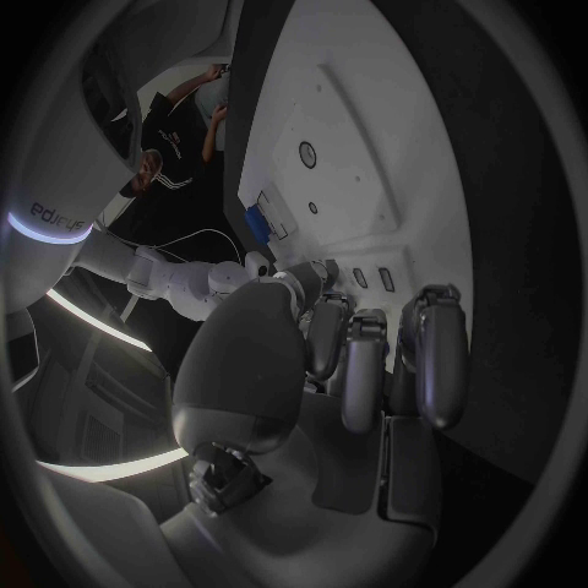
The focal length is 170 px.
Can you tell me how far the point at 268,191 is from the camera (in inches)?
8.53

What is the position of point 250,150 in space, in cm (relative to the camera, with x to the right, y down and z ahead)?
(-6.9, -17.3, 20.8)

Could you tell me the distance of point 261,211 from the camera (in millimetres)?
275

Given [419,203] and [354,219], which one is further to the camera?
[354,219]

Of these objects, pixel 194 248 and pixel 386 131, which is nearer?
pixel 386 131

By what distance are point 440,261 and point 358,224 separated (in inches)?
2.94

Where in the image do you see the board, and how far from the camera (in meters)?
(368, 135), 0.090 meters

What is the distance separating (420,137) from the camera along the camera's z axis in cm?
6.5

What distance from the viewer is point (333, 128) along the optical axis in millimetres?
97

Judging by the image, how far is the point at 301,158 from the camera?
14.1 centimetres

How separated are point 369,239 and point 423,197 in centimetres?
6.5

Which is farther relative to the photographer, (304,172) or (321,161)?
(304,172)

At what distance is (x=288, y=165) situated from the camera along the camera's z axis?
0.161 metres

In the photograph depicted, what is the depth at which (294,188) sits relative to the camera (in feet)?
0.587

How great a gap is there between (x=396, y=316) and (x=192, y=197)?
129.6 cm

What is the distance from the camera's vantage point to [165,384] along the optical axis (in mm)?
2077

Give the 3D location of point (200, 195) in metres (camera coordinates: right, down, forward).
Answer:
(-0.687, -0.565, 0.992)

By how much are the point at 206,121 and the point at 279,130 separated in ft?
4.160
